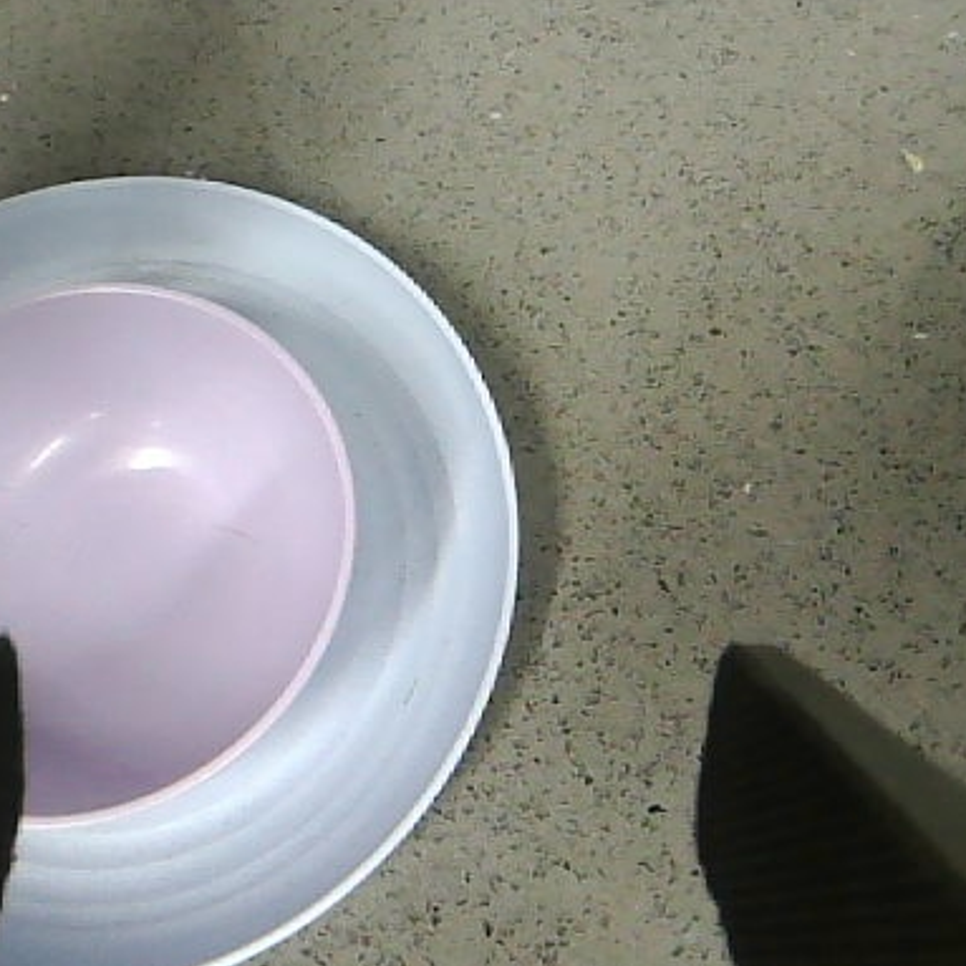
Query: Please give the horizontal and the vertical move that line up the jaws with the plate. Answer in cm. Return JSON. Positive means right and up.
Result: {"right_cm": -5.6, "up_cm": -15.3}
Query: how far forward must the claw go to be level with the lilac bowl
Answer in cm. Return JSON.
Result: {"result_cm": 22.6}
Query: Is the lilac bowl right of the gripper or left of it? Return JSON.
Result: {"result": "left"}
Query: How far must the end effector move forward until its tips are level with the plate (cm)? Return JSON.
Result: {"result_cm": 14.4}
